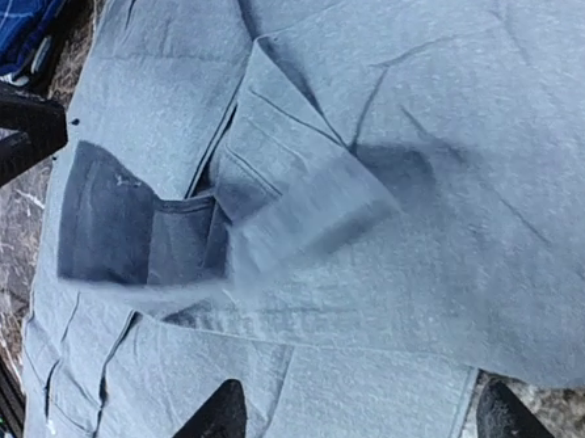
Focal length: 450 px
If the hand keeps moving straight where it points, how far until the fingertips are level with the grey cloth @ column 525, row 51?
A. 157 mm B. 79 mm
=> B
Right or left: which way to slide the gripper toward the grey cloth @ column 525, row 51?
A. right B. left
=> A
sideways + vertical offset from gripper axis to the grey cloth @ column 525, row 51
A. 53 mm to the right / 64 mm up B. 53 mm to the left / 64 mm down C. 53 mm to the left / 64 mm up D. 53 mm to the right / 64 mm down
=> A
